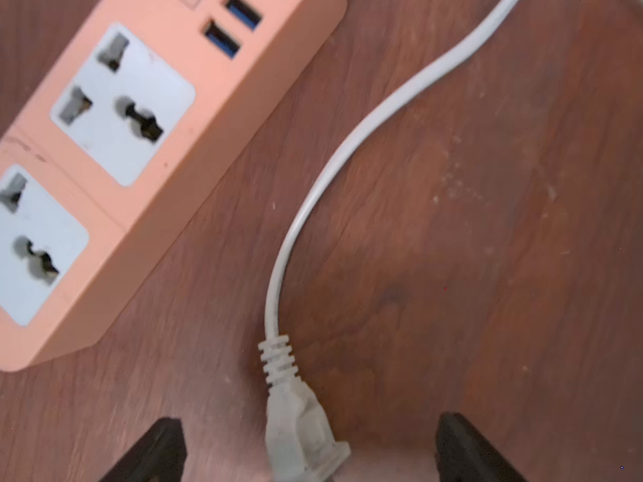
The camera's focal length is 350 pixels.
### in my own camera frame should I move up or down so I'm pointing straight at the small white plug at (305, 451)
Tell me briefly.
Looks like down.

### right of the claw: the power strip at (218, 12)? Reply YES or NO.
NO.

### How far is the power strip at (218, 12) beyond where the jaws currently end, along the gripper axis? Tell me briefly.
About 5 centimetres.

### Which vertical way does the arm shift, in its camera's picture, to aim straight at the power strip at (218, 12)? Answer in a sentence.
Shift up.

